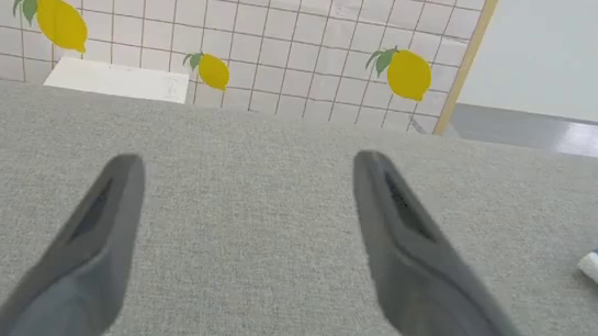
### What depth does the camera see the spot at pixel (551, 269) at?
The spot at pixel (551, 269) sits about 12.5 inches away.

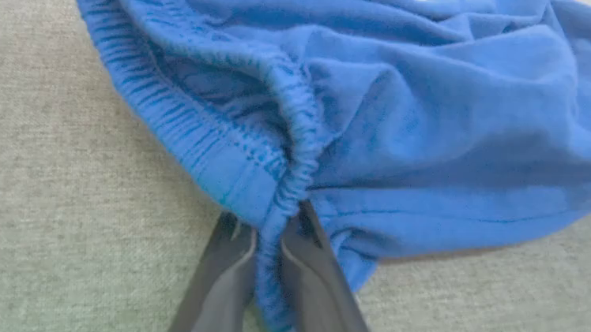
### What depth does the camera see the spot at pixel (483, 248) at?
The spot at pixel (483, 248) sits about 4.9 inches away.

